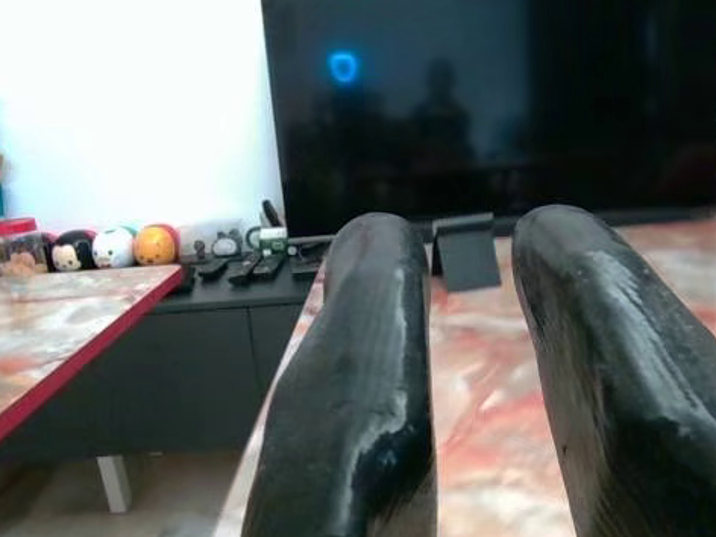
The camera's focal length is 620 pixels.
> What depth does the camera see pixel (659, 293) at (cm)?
Approximately 7 cm.
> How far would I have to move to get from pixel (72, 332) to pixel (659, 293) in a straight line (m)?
About 0.72 m, straight-line.
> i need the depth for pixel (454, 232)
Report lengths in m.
About 0.70 m from the camera.
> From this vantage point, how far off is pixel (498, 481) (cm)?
35 cm, roughly.
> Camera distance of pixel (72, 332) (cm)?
That's 69 cm.
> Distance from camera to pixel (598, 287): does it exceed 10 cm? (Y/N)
N.
